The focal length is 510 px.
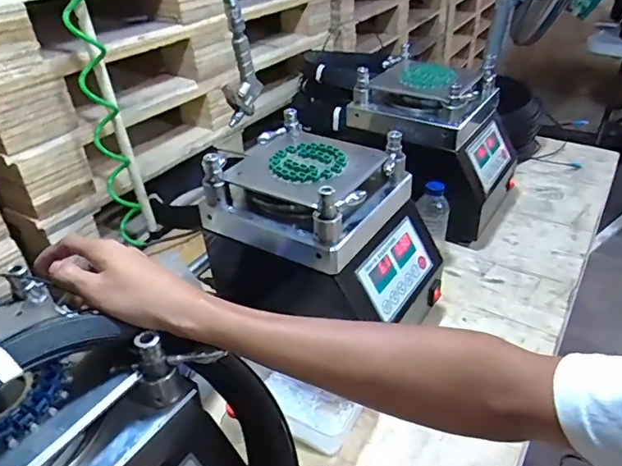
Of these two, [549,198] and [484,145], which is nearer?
[484,145]

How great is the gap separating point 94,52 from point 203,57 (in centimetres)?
35.3

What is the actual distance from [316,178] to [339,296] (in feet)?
0.51

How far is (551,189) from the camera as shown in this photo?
3.924ft

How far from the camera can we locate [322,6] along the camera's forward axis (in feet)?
5.15

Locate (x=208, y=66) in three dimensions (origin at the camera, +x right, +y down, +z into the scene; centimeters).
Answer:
(-22.9, -37.3, 116.1)

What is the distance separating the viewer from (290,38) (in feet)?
5.01

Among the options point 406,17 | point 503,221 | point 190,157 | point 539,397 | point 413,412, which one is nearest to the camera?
point 539,397

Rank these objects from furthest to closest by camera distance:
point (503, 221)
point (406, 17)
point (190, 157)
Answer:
point (406, 17)
point (190, 157)
point (503, 221)

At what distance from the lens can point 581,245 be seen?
3.254ft

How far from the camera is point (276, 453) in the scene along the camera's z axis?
46.1 centimetres

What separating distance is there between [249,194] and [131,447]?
35.0 centimetres

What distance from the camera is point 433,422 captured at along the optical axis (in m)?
0.39

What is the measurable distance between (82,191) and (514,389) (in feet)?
2.90

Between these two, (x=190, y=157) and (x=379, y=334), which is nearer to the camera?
(x=379, y=334)

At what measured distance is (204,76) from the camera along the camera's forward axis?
1183mm

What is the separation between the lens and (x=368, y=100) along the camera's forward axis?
0.96m

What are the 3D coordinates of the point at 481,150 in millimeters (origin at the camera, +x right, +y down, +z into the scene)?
(332, -160, 979)

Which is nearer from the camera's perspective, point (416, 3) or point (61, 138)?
point (61, 138)

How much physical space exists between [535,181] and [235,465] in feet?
3.33

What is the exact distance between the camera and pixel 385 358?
393 mm

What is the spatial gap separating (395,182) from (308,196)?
0.17 metres

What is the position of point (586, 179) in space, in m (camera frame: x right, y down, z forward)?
(0.682, -0.133, 1.231)
